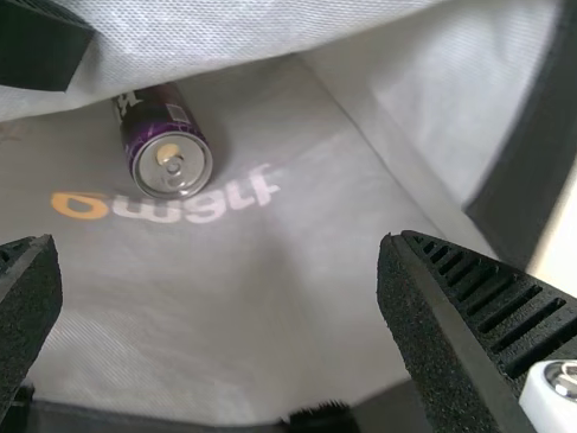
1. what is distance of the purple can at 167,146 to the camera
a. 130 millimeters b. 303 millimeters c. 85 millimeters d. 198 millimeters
b.
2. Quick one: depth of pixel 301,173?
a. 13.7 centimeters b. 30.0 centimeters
b.
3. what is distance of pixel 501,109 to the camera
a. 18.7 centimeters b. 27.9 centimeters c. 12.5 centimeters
c.
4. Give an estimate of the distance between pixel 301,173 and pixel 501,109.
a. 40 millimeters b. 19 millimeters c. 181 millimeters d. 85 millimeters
c.
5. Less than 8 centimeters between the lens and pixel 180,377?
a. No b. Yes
a.
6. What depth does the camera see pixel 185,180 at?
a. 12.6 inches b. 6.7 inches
a.
